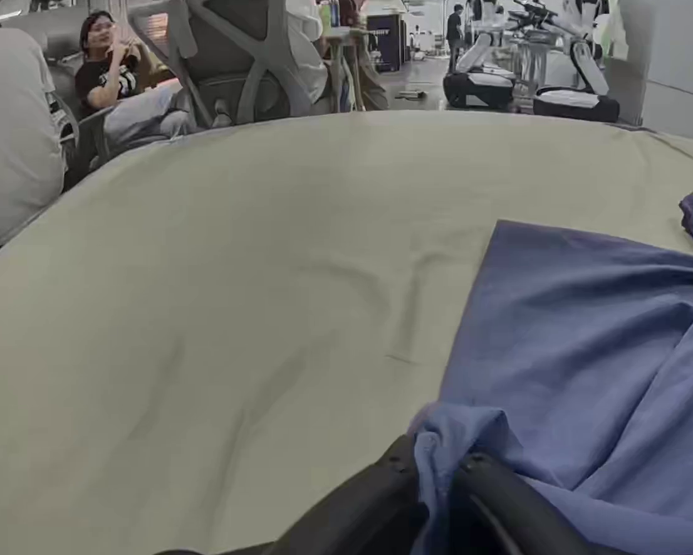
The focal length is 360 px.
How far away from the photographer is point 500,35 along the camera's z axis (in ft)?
9.412

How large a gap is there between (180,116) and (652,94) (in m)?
3.307

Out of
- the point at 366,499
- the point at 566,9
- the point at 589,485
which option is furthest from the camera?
the point at 566,9

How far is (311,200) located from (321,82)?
3.105ft

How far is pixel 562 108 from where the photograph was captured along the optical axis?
7.310 feet

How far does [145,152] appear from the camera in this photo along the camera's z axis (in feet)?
2.947

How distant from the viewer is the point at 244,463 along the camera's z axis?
0.555ft

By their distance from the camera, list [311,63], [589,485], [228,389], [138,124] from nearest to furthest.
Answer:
[589,485] < [228,389] < [311,63] < [138,124]

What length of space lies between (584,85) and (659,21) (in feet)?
3.161

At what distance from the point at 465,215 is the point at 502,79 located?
11.857 feet

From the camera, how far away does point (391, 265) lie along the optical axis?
293 millimetres

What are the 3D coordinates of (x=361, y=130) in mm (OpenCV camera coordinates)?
(21, -304, 704)

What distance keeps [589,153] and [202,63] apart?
1034 mm

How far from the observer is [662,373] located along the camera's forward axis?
0.148 m

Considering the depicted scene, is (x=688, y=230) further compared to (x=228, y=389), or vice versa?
(x=688, y=230)

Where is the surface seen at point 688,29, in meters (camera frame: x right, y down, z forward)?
(2.541, -2.101, 1.433)

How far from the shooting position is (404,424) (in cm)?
17.4

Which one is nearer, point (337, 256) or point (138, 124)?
point (337, 256)

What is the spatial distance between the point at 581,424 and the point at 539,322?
0.080m

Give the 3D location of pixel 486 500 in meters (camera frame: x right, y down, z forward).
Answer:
(0.031, 0.053, 0.069)

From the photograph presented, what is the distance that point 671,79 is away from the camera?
5.778 ft

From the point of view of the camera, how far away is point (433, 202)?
0.381m

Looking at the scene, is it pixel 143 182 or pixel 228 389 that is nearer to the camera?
pixel 228 389
